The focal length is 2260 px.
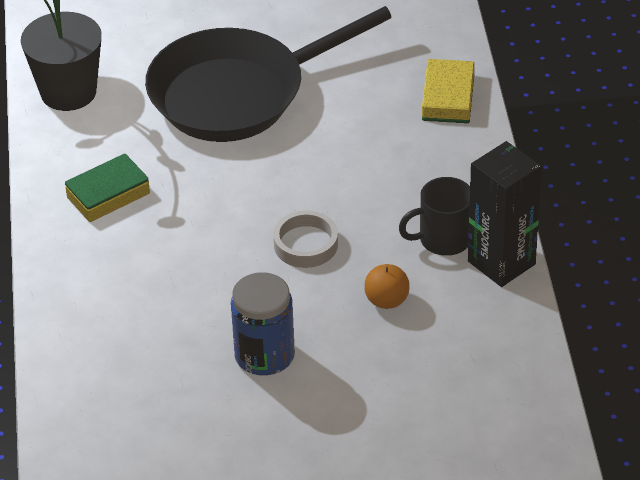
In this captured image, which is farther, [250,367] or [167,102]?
[167,102]

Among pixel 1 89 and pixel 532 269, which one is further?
pixel 1 89

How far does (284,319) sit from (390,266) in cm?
20.7

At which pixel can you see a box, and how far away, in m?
[504,213], 3.100 m

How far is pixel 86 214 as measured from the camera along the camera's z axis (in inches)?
130.29

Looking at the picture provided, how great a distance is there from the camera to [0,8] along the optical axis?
4.664 m

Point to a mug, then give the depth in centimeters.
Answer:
[441, 216], 319.7 centimeters

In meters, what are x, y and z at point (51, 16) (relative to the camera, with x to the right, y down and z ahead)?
(-0.413, -0.344, 3.478)

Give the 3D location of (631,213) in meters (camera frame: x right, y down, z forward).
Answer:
(0.578, -0.049, 4.198)

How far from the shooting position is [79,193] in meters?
3.313

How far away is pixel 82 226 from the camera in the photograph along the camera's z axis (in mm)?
3311

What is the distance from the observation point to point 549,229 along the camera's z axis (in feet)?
13.692

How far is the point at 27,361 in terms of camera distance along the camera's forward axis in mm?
3127

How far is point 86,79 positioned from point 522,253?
2.432 feet

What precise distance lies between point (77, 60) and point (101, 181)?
0.203 meters

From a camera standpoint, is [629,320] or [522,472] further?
[629,320]

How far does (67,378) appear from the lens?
122.18 inches

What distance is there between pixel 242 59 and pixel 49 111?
315 millimetres

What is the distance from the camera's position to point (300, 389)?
307.9 centimetres
